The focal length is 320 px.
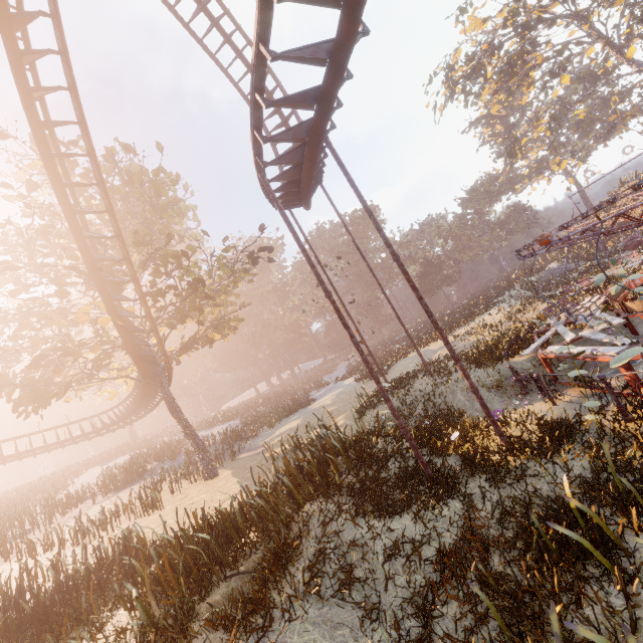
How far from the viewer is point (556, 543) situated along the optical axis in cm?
495

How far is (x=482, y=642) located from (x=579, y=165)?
4726 cm

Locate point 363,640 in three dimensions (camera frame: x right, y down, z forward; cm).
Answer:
(65, 497, 501)

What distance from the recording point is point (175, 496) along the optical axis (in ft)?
54.0

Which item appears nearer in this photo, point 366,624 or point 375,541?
point 366,624

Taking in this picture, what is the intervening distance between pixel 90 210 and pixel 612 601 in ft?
52.0

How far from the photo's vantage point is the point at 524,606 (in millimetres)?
4562

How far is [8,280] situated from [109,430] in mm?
21062

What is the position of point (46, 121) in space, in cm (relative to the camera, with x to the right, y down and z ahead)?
(-869, -634, 1017)

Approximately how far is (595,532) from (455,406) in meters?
8.27

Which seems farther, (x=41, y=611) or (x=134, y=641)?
(x=41, y=611)

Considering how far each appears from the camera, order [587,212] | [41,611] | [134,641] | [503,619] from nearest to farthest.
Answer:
[503,619] < [134,641] < [587,212] < [41,611]

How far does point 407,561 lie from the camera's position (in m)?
5.79

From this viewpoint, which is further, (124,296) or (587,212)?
(124,296)

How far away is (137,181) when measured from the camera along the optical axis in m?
16.6

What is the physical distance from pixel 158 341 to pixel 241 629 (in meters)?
13.0

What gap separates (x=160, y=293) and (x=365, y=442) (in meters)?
11.1

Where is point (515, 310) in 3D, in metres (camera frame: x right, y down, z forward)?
(13.02, -0.71, 21.53)

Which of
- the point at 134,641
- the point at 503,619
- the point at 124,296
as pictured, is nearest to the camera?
the point at 503,619

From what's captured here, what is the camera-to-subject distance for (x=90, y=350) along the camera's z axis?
14320mm

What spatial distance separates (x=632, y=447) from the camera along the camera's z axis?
635 cm

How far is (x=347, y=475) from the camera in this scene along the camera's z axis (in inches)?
331

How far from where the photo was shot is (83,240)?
12.0m
